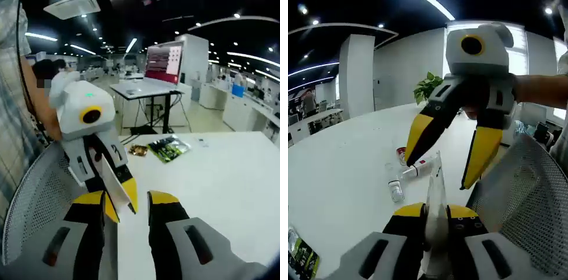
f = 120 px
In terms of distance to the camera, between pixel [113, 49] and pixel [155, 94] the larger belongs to pixel [113, 49].
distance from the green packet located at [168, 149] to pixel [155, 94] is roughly 8.8 in
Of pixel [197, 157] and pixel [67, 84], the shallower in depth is pixel [67, 84].
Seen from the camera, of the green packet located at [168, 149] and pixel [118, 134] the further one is pixel [118, 134].
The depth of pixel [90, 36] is 127.9 in.
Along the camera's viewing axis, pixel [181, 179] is 13.4 in out.
